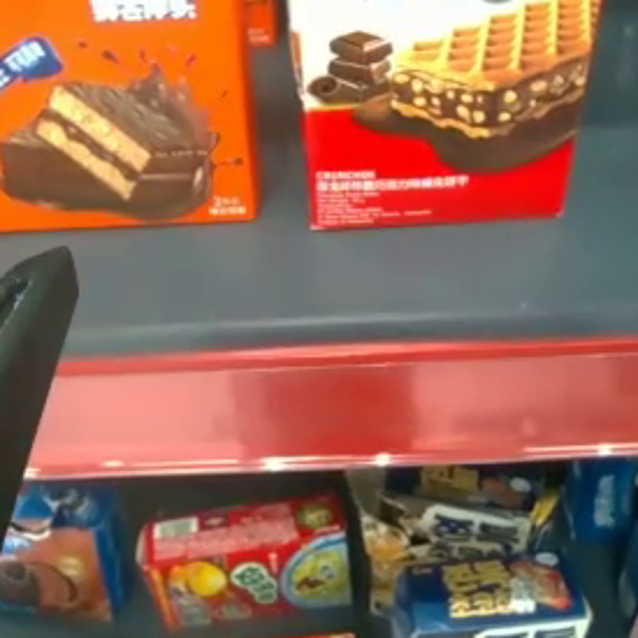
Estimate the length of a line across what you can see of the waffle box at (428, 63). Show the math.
Actual size ≈ 9.7 cm
Edge pixels: (295, 63), (590, 63)
Size in the image = 590 - 295 = 295 px
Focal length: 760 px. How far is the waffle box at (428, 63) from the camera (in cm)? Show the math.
Distance = focal length × actual size / size in the image = 760 × 9.7 / 295 = 25.0 cm
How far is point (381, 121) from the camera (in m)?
0.262
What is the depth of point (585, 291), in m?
0.252
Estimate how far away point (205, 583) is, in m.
0.574
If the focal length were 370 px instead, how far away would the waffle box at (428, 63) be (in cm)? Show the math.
Distance = focal length × actual size / size in the image = 370 × 9.7 / 295 = 12.2 cm
